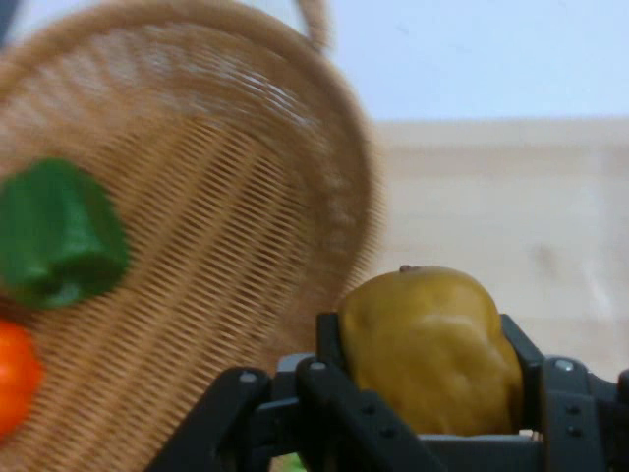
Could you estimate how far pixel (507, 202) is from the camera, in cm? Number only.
40.4
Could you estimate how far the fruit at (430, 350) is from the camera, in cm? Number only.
14.7
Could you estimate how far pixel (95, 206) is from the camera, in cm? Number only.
36.8
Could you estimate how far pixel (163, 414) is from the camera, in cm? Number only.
36.5
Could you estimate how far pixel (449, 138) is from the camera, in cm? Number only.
42.1
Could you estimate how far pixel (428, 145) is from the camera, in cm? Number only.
42.0
